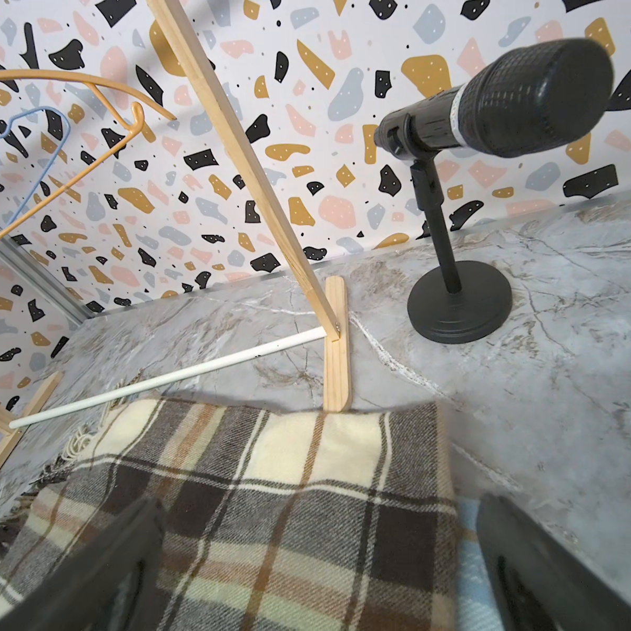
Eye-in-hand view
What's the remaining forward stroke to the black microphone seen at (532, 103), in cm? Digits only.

10.6

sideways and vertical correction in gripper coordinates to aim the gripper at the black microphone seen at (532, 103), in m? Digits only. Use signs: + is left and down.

[-0.086, -0.095]

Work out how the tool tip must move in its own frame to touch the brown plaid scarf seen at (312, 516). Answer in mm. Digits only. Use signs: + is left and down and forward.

[+11, +164, +116]

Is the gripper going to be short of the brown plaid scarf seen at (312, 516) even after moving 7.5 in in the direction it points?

No.

